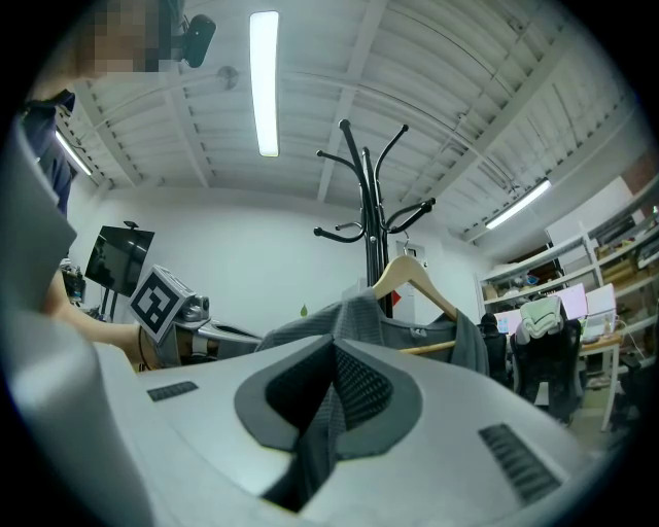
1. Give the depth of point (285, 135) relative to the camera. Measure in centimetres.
roughly 134.8 centimetres
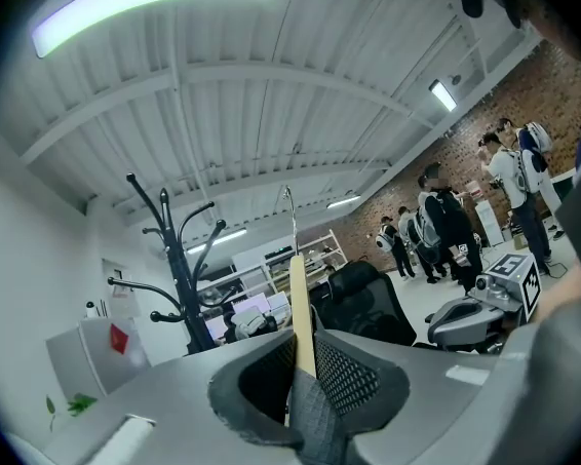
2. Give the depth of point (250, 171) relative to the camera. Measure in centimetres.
roughly 209.8 centimetres
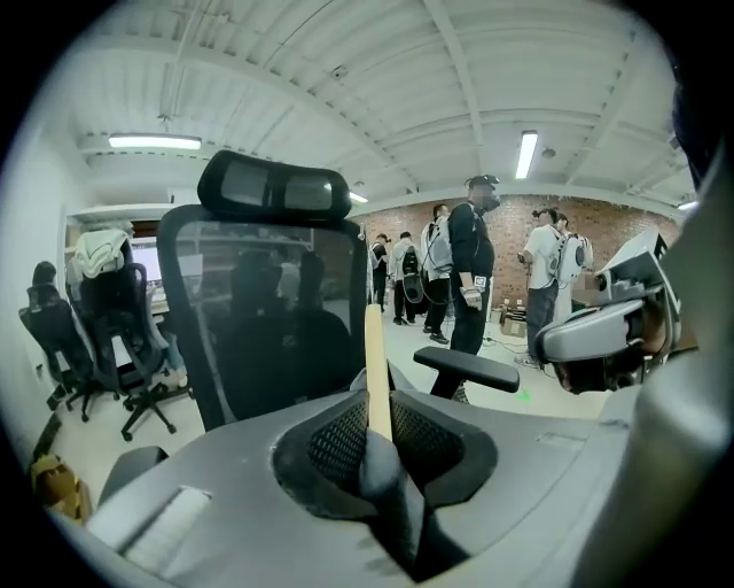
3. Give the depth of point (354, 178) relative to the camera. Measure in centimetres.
roughly 304.7 centimetres
